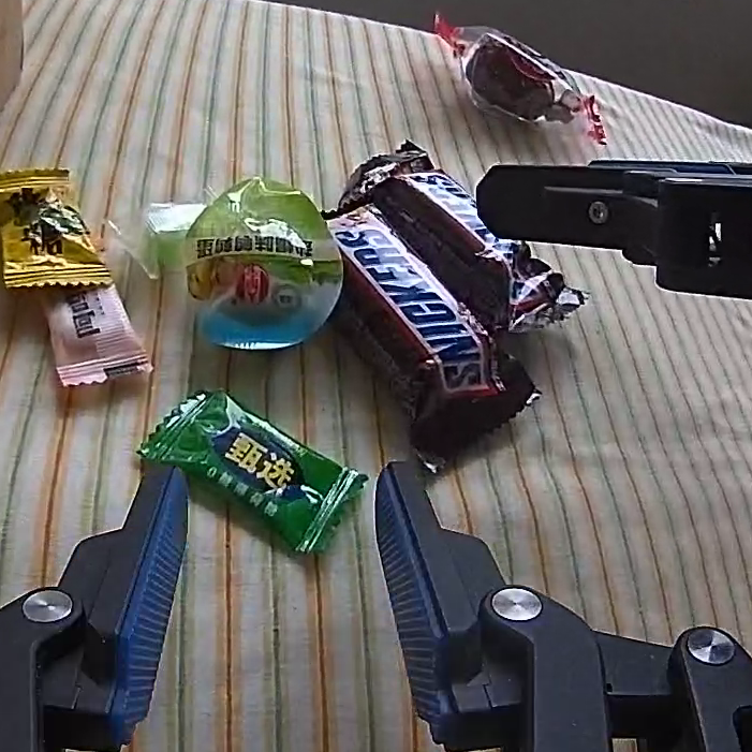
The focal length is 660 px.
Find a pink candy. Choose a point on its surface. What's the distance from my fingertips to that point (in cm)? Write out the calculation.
Where the fingertips would meet: at (279, 483), depth ~ 13.1 cm
Pink candy: at (96, 337), depth ~ 15.5 cm
Forward = object depth - fingertip depth = 15.5 - 13.1 = 2.4 cm
Right of the fingertips ~ -4.4 cm
Down from the fingertips ~ -2.9 cm
Total distance = sqrt(forward**2 + right**2 + down**2) = sqrt(2.4**2 + (-4.4)**2 + (-2.9)**2) = 5.8 cm
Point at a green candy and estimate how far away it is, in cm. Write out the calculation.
Pixel: (250, 468)
Edge pixels: (163, 415), (340, 520)
Size in pixels = sqrt((340 - 163)**2 + (520 - 415)**2) = 206 px
Real size ~ 4.6 cm
Depth = focal length * real size / size in pixels = 660 * 4.6 / 206 = 14.7 cm
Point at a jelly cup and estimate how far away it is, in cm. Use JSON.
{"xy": [255, 267], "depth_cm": 16.0}
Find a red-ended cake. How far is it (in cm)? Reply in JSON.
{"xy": [520, 80], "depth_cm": 25.2}
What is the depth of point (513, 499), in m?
0.153
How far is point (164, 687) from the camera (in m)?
0.112
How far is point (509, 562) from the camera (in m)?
0.142
